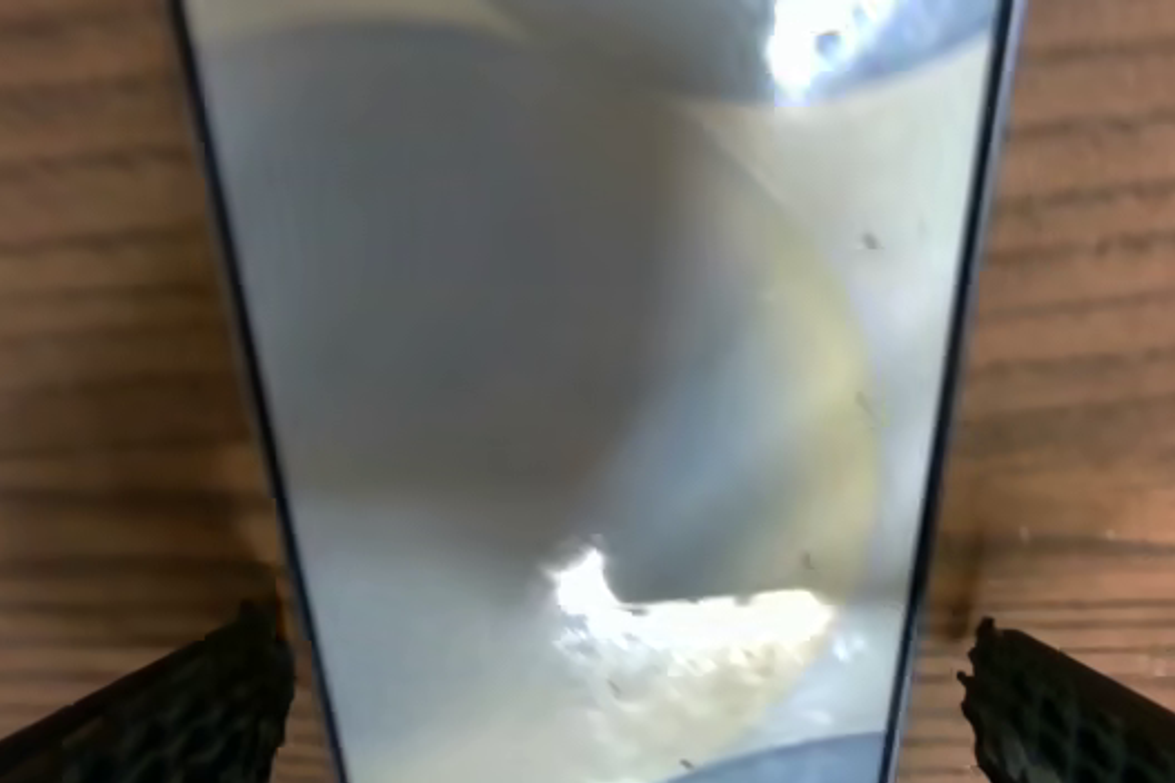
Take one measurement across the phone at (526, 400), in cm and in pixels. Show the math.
Real size ~ 8.2 cm
Opposite edges: (254, 400), (951, 400)
Size in pixels = 951 - 254 = 697 px
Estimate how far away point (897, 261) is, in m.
0.08
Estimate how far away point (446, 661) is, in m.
0.10
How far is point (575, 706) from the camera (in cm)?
10.1
